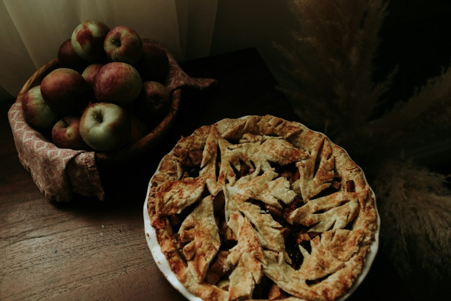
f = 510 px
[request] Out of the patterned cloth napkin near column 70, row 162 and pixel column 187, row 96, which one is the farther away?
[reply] Pixel column 187, row 96, it's more distant.
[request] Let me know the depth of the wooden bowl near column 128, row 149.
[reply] The camera is 0.768 meters from the wooden bowl near column 128, row 149.
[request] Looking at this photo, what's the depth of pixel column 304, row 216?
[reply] Pixel column 304, row 216 sits about 0.720 meters away.
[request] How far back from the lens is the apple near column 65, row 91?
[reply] It's roughly 0.761 meters from the lens.
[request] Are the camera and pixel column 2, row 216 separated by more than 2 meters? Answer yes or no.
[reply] No
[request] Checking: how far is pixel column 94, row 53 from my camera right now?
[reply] 0.815 meters or so.
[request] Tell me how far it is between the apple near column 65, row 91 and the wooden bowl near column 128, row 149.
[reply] About 0.125 meters, straight-line.
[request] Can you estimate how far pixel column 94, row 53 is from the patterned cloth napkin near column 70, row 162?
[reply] The distance is about 0.184 meters.
